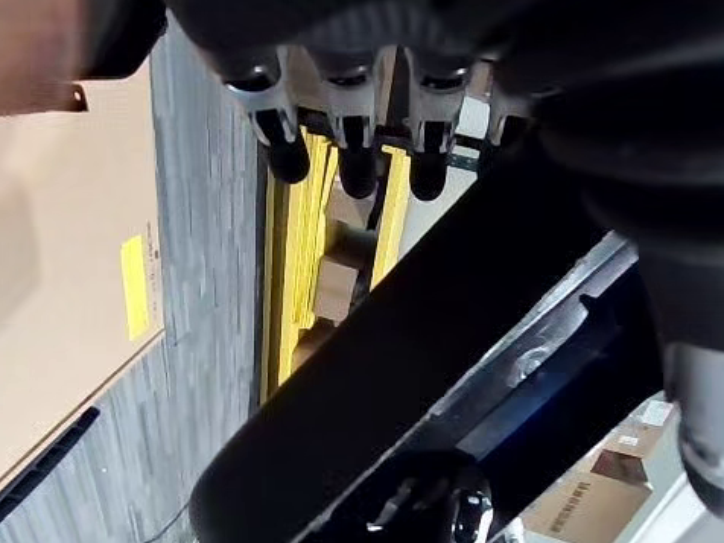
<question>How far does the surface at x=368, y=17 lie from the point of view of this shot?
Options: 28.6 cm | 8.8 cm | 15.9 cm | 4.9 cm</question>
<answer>8.8 cm</answer>
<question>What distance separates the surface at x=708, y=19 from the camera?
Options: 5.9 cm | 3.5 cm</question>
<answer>5.9 cm</answer>
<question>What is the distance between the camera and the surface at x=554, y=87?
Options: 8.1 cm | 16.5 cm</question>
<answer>8.1 cm</answer>
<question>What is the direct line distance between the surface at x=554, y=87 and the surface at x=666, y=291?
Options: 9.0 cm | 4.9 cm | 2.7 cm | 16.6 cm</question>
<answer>4.9 cm</answer>
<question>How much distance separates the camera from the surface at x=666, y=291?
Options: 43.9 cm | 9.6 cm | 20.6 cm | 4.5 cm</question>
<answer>9.6 cm</answer>
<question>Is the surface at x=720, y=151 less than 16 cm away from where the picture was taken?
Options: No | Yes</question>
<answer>Yes</answer>
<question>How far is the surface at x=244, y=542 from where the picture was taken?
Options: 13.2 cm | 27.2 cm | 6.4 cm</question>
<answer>13.2 cm</answer>
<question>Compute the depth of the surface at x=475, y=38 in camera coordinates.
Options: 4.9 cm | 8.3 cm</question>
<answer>8.3 cm</answer>
